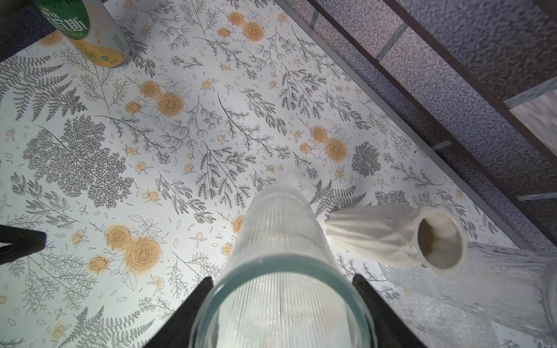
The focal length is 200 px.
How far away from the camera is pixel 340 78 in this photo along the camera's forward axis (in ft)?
1.264

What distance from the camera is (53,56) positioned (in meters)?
0.309

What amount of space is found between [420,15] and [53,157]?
569 mm

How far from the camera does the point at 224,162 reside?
0.321 metres

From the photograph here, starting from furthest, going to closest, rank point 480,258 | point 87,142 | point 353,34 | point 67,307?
point 353,34
point 87,142
point 67,307
point 480,258

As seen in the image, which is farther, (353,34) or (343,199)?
(353,34)

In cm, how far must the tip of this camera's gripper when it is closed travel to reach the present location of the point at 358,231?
15.8

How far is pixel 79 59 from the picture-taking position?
1.032ft

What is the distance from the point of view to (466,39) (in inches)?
10.64

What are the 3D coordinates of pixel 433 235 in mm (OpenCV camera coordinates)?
(135, 49, 172)

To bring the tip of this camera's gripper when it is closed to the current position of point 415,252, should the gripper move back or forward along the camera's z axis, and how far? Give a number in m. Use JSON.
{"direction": "forward", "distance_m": 0.054}

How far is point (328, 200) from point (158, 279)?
0.280 m

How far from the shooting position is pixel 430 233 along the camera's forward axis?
17.5 cm

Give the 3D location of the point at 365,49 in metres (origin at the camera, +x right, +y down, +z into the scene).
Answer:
(0.161, -0.225, 0.372)

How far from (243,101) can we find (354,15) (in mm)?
243

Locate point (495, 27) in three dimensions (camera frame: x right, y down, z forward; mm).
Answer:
(270, -174, 246)

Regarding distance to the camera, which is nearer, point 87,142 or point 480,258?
point 480,258

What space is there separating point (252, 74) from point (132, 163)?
24.2cm

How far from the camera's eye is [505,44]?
0.817ft

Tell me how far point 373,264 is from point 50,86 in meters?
0.577

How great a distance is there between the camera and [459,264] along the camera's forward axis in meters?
0.153

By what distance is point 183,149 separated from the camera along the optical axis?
314 mm

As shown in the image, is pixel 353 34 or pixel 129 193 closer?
pixel 129 193

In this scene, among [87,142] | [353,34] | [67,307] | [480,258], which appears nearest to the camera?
[480,258]

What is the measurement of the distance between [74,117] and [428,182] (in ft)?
1.999

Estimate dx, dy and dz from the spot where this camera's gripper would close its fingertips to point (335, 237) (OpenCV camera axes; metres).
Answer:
(0.080, 0.035, 0.194)

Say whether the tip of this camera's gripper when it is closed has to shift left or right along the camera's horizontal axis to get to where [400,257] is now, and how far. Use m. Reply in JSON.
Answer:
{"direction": "right", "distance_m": 0.107}
